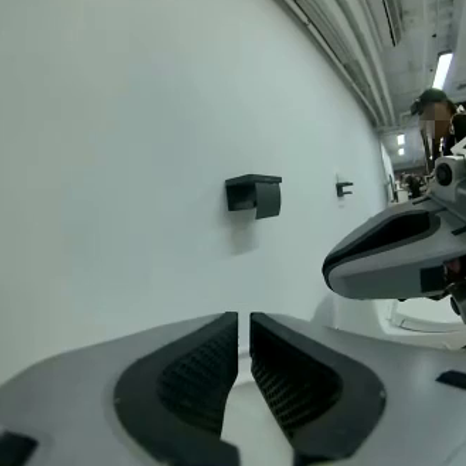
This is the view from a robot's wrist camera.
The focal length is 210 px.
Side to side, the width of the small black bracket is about 4.0 in.
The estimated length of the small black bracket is 7.0 in.
